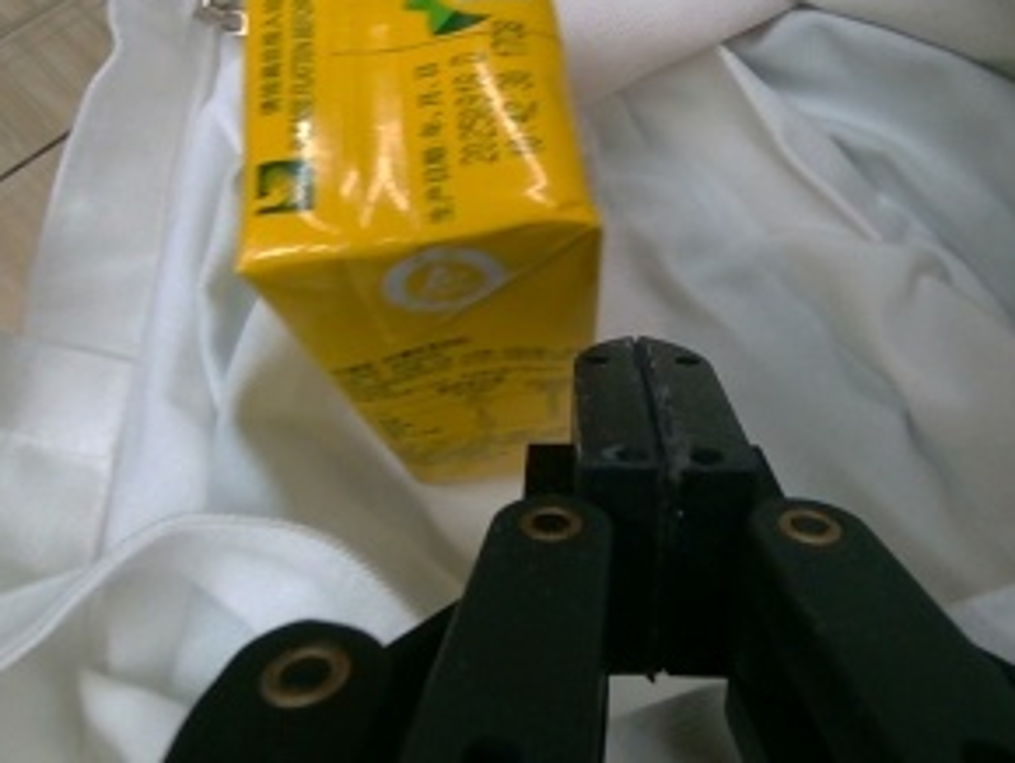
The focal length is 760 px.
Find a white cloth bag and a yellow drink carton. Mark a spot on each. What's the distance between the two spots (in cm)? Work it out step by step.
White cloth bag: pixel (950, 187), depth ~ 18.7 cm
Yellow drink carton: pixel (421, 232), depth ~ 8.6 cm
Gap across the image ~ 11.5 cm
Depth gap = 18.7 - 8.6 = 10.1 cm
Straight-line distance = sqrt(gap across the image**2 + depth gap**2) = sqrt(11.5**2 + 10.1**2) = 15.3 cm
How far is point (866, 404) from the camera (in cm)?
17.8
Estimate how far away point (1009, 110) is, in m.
0.164
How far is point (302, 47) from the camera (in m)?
0.094
